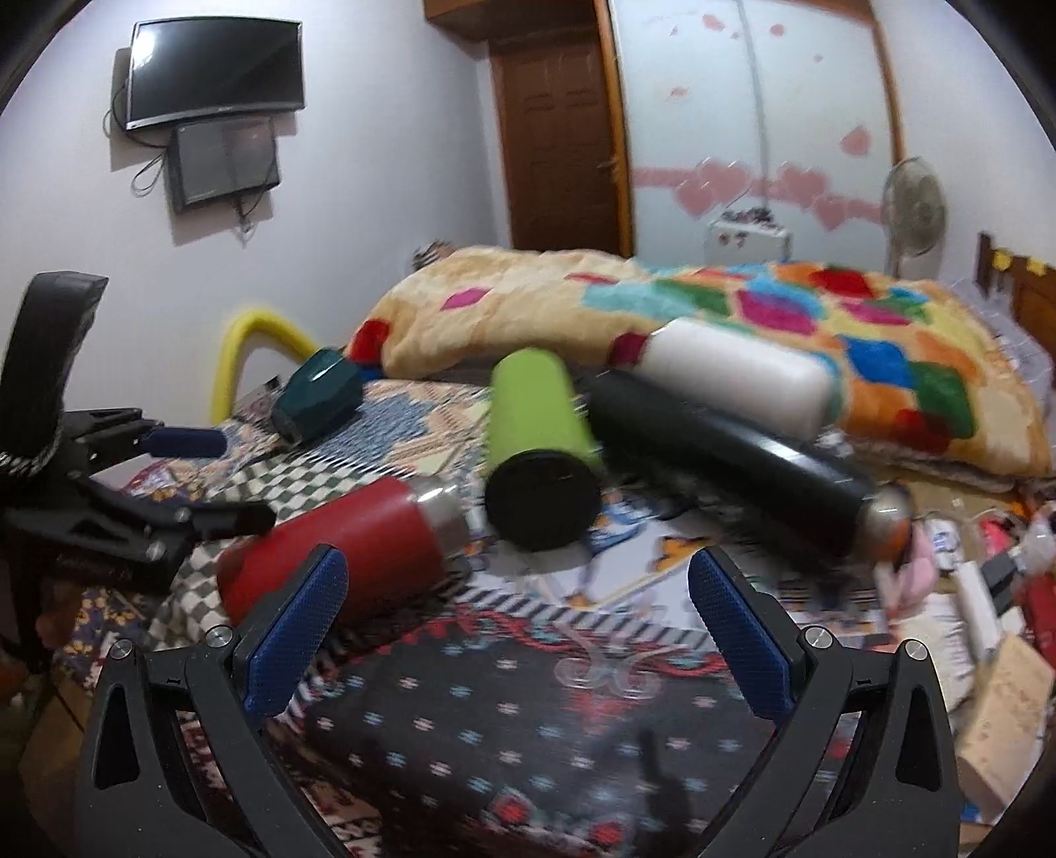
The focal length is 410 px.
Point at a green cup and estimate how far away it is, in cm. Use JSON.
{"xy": [544, 466], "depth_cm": 19.3}
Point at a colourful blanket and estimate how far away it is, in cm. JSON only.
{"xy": [816, 308], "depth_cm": 62.6}
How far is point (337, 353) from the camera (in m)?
0.37
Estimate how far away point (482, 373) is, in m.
0.65
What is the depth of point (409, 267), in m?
1.91
